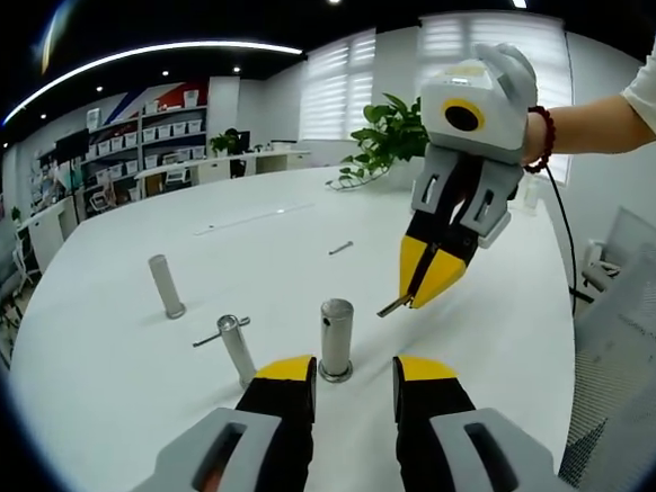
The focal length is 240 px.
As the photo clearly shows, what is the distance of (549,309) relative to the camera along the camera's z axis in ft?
0.67

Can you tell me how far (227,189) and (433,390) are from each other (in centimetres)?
85.2

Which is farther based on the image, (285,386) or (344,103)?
(344,103)

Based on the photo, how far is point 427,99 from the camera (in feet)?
0.40

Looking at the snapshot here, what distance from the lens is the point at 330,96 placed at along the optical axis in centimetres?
328.9

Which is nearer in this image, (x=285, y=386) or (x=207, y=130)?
(x=285, y=386)

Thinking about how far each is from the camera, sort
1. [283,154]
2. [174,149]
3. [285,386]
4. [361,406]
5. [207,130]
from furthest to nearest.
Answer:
[207,130] > [174,149] > [283,154] > [361,406] > [285,386]

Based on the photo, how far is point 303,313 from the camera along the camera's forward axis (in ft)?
0.74

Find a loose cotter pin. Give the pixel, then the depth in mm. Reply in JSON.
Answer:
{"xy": [342, 248], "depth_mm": 356}

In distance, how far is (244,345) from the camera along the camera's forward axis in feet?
0.44

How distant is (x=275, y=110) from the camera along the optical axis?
179.19 inches

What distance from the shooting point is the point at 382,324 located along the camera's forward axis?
0.21 metres

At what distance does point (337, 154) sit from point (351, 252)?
340.9 centimetres

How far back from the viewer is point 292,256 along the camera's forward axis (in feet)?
1.09

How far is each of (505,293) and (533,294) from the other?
5.6 centimetres

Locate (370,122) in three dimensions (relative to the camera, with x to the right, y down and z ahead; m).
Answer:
(0.151, -0.475, 0.811)

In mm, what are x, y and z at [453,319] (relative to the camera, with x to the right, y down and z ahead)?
(128, 75, 211)

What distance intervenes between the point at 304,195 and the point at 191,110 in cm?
493.7
